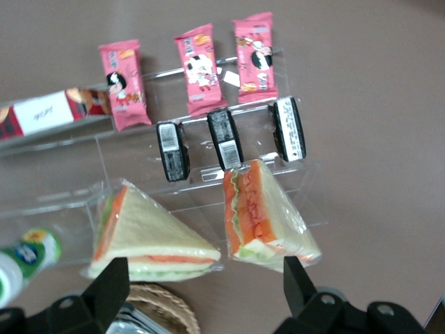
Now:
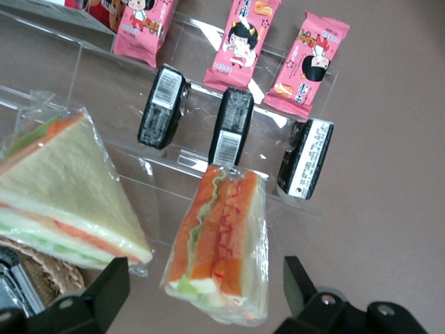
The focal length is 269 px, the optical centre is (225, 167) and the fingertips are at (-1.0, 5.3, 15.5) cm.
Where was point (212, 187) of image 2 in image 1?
[232, 185]
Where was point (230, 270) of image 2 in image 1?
[264, 228]
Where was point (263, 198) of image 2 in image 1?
[269, 174]
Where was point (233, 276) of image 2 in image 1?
[267, 230]
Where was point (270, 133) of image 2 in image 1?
[255, 124]
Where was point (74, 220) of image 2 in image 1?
[159, 250]
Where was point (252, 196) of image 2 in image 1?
[260, 177]
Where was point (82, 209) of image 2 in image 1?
[160, 241]
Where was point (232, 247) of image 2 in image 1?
[261, 215]
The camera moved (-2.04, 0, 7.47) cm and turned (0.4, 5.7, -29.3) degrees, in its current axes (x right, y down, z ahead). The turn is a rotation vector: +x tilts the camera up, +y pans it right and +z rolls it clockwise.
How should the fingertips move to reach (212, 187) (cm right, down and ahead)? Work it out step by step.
Same point in image 1: (232, 185)
Lens distortion: small
Without the rotation = (232, 185) rotated by (-0.4, -5.7, 29.3) degrees = (196, 181)
Parallax in x = 196 − 212 = -16 px
Pixels from centre = 196 − 225 = -29 px
Depth = (focal length × move right − pixels from centre × move ahead) / parallax = (269 × (-2.04) − (-29) × 7.47) / (-16) = (-548.76 − (-216.63)) / (-16) = -332.13 / (-16) = 20.8 cm
Right of the camera = (x − centre x) × depth / focal length = (212 − 225) × 20.8 / 269 = -1.0 cm
Down from the camera = (y − centre y) × depth / focal length = (187 − 167) × 20.8 / 269 = 1.5 cm
From the fingertips = (right, down, depth) − fingertips = (-1.0, 1.5, 20.8) − (-1.0, 5.3, 15.5) = (0.0, -3.8, 5.3) cm
Between the fingers? no
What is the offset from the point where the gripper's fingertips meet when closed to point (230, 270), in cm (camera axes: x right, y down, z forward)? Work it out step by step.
Same point in image 1: (264, 228)
Lens distortion: small
Without the rotation = (264, 228) rotated by (-0.4, -5.7, 29.3) degrees = (203, 234)
Parallax in y = 234 − 270 = -36 px
Pixels from centre = 234 − 167 = 67 px
Depth = (focal length × move down − pixels from centre × move ahead) / parallax = (269 × 0 − 67 × 7.47) / (-36) = (0 − 500.49) / (-36) = -500.49 / (-36) = 13.9 cm
Right of the camera = (x − centre x) × depth / focal length = (230 − 225) × 13.9 / 269 = 0.3 cm
Down from the camera = (y − centre y) × depth / focal length = (270 − 167) × 13.9 / 269 = 5.3 cm
From the fingertips = (right, down, depth) − fingertips = (0.3, 5.3, 13.9) − (-1.0, 5.3, 15.5) = (1.3, 0.0, -1.6) cm
Between the fingers? yes
